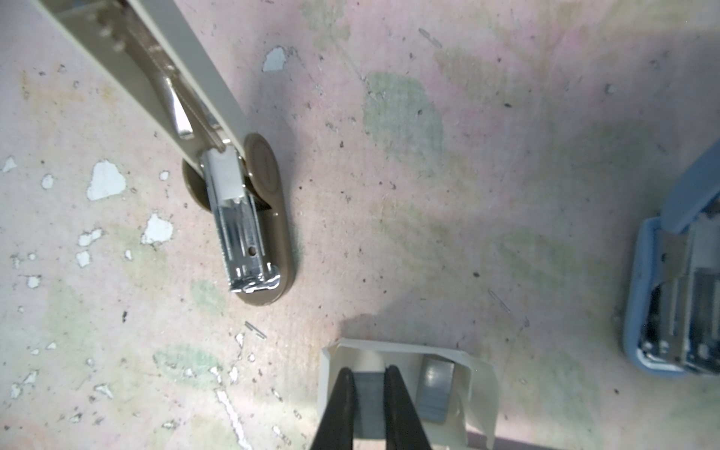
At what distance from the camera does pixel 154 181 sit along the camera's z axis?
0.402 ft

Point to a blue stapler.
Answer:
[677,311]

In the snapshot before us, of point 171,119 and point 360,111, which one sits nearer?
point 171,119

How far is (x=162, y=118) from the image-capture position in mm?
84

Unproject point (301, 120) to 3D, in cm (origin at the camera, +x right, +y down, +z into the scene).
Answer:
(-3.0, -5.0, 11.7)

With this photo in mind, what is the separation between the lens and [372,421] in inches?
3.17

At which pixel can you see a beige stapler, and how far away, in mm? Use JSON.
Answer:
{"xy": [249, 229], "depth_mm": 101}

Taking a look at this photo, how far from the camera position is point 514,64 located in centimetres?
10.9

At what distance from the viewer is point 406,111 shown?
0.113 m

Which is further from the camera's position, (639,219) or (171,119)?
(639,219)

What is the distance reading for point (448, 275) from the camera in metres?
0.113

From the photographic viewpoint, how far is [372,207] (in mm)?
115

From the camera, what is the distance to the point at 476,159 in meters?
0.111

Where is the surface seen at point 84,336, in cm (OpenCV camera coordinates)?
(-14.1, 4.7, 12.7)

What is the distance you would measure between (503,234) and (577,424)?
83mm

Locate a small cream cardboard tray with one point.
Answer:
(481,386)

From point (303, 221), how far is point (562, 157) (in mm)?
116

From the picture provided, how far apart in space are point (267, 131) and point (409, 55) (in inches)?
2.82

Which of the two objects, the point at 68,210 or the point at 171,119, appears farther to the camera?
the point at 68,210

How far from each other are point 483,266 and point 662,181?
0.080m
